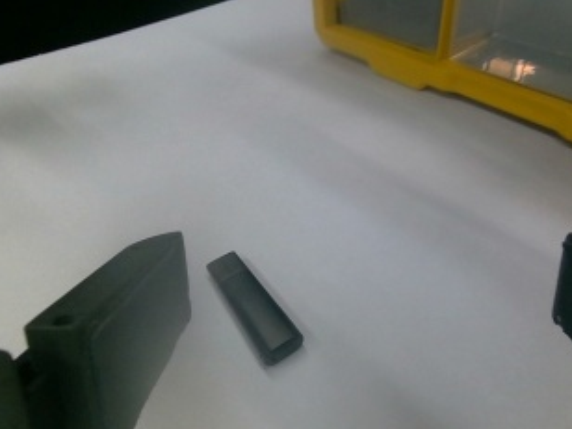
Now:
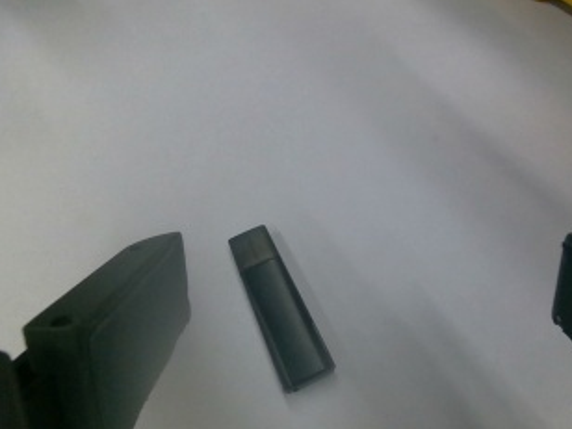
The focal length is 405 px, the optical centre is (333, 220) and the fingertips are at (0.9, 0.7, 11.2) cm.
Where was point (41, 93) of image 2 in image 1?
[33, 191]
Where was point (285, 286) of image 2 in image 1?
[255, 288]
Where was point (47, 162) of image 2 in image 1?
[42, 238]
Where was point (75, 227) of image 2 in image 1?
[71, 280]
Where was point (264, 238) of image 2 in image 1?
[235, 259]
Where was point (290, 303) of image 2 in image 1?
[261, 298]
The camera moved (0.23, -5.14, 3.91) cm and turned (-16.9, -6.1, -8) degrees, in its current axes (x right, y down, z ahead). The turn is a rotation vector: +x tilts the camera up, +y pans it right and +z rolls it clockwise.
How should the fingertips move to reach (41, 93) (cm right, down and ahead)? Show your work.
In image 1: (33, 191)
Lens distortion: small
Corrected for the turn = (33, 191) rotated by (16.9, 6.1, 8) degrees = (90, 31)
Shift in y = 31 - 93 = -62 px
Pixels from centre = 31 - 220 = -189 px
Depth = (focal length * move down - pixels from centre * move ahead) / shift = (405 * (-5.14) - (-189) * 3.91) / (-62) = (-2081.7 - (-738.99)) / (-62) = -1342.71 / (-62) = 21.7 cm
Right of the camera = (x - centre x) * depth / focal length = (41 - 333) * 21.7 / 405 = -15.6 cm
Down from the camera = (y - centre y) * depth / focal length = (93 - 220) * 21.7 / 405 = -6.8 cm
From the fingertips = (right, down, depth) - fingertips = (-15.6, -6.8, 21.7) - (0.9, 0.7, 11.2) = (-16.5, -7.5, 10.5) cm
Is that point where the fingertips would close? no
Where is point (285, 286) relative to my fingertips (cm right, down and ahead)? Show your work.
In image 1: (255, 288)
Lens distortion: small
Corrected for the turn = (255, 288) rotated by (16.9, 6.1, 8) degrees = (299, 159)
Shift in y = 159 - 286 = -127 px
Pixels from centre = 159 - 220 = -61 px
Depth = (focal length * move down - pixels from centre * move ahead) / shift = (405 * (-5.14) - (-61) * 3.91) / (-127) = (-2081.7 - (-238.51)) / (-127) = -1843.19 / (-127) = 14.5 cm
Right of the camera = (x - centre x) * depth / focal length = (285 - 333) * 14.5 / 405 = -1.7 cm
Down from the camera = (y - centre y) * depth / focal length = (286 - 220) * 14.5 / 405 = 2.4 cm
From the fingertips = (right, down, depth) - fingertips = (-1.7, 2.4, 14.5) - (0.9, 0.7, 11.2) = (-2.6, 1.7, 3.3) cm
Is that point where the fingertips would close? no
